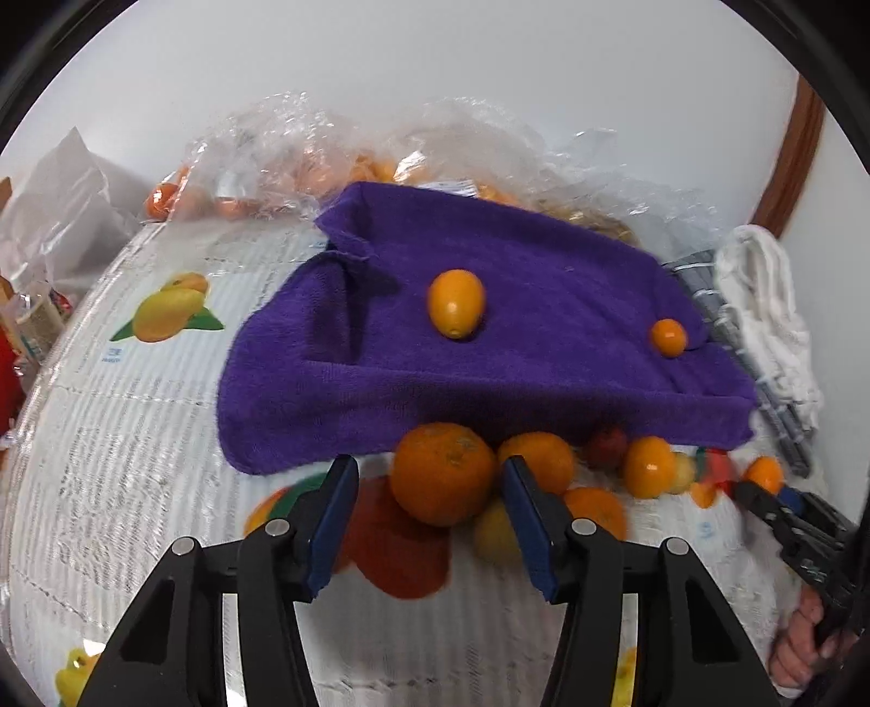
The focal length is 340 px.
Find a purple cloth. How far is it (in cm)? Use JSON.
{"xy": [557, 308], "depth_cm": 23.2}
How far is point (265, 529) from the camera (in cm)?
7.1
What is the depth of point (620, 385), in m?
0.196
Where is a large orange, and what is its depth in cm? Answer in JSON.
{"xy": [442, 477], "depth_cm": 11.1}
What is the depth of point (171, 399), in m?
0.131
